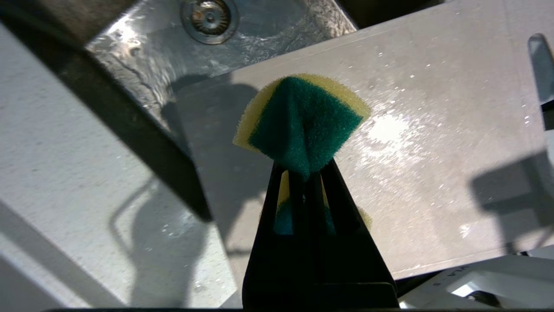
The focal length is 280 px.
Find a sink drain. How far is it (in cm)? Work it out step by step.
Position in the image: (208, 15)
Endpoints: (182, 22), (237, 22)
Size in pixels = 237 - 182 = 55 px
Real size ≈ 11.8 cm
Depth = focal length * real size / size in pixels = 280 * 11.8 / 55 = 60.1 cm
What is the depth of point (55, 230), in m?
0.375
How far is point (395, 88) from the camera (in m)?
0.269
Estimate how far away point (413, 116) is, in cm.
27.1
